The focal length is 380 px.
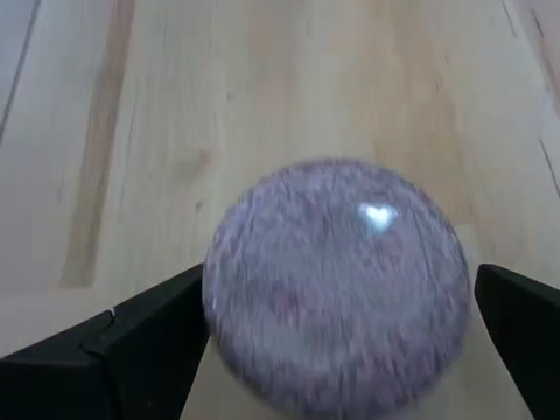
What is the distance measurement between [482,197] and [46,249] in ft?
0.566

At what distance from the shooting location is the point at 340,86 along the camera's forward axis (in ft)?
0.573

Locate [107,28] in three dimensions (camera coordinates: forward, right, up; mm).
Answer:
(196, -85, 90)

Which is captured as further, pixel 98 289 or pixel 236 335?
pixel 98 289

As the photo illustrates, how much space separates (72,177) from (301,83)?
106 mm

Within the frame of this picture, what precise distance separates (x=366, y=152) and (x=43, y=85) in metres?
0.150

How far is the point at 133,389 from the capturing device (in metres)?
0.069

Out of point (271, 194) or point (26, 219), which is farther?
point (26, 219)

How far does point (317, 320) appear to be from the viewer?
80mm

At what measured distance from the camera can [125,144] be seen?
16.8 cm

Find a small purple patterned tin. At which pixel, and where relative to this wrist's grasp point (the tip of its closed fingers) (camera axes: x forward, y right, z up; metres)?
[335,291], offset (-0.027, -0.008, 0.003)

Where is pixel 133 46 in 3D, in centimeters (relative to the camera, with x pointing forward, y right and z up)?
(19.1, -7.1, 8.0)

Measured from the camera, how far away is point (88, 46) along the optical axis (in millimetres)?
192

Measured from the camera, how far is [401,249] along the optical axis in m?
0.083

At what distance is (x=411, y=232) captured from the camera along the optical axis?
0.085m

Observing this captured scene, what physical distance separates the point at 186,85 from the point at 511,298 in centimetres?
15.7

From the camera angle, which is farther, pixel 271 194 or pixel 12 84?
pixel 12 84

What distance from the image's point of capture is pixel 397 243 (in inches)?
3.29
